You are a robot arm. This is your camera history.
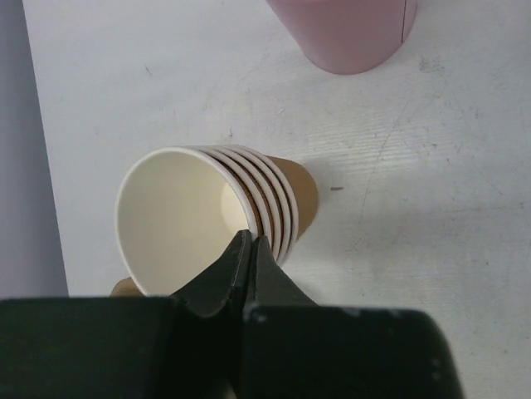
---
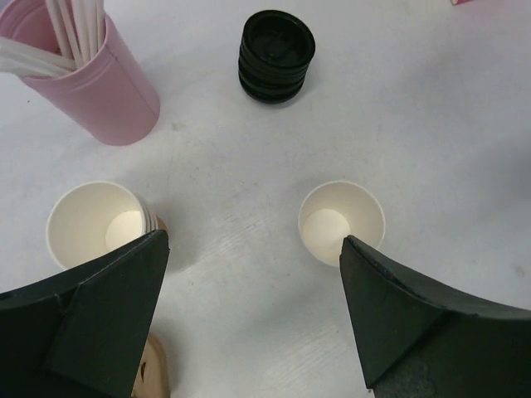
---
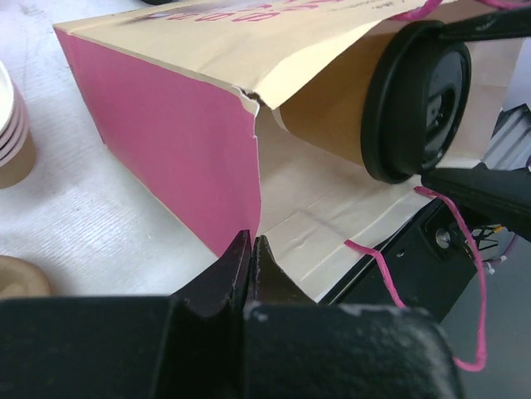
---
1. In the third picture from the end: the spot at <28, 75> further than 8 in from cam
Yes
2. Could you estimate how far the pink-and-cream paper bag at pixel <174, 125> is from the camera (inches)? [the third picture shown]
5.7 in
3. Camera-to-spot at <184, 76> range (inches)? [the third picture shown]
4.5 in
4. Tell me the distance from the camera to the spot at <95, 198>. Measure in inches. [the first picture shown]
16.8 in
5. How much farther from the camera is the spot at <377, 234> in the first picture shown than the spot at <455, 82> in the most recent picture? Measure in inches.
5.0 in
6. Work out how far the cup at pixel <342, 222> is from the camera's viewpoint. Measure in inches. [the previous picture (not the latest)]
16.3 in
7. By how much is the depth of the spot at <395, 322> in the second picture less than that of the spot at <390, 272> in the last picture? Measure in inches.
14.3 in
